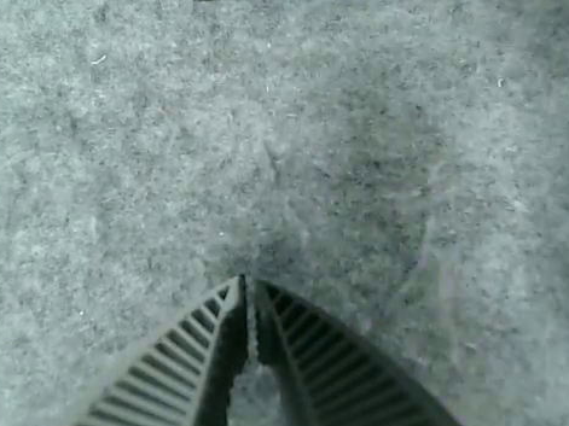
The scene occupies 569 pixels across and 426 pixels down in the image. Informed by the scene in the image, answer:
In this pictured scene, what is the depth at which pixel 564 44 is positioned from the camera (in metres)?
0.18

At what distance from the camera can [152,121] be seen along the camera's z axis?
16.4 cm

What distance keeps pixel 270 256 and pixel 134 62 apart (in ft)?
0.24

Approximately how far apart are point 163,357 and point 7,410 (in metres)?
0.07

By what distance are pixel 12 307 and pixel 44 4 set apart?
3.69 inches

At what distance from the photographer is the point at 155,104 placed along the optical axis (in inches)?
6.49

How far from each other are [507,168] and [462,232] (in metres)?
0.03

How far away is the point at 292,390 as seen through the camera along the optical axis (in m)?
0.10

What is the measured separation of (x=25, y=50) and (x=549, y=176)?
164mm

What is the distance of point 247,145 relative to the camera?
0.16 metres

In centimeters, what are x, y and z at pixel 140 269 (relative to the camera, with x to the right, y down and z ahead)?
(-4.0, 1.6, 15.3)

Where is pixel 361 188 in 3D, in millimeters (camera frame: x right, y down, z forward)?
(23, -7, 162)

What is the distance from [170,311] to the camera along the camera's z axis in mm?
150

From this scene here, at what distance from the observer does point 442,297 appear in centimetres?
15.6

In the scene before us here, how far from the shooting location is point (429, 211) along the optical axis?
0.529 feet

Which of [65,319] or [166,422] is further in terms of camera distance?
[65,319]

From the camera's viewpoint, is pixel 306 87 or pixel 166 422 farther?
pixel 306 87

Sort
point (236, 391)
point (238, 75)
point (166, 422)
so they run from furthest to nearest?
1. point (238, 75)
2. point (236, 391)
3. point (166, 422)

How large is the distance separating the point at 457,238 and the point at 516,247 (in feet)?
0.06

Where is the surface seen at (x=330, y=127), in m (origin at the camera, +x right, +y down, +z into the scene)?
(0.014, -0.026, 0.166)

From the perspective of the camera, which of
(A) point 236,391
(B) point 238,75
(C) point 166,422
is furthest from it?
(B) point 238,75

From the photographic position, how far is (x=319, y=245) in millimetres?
157
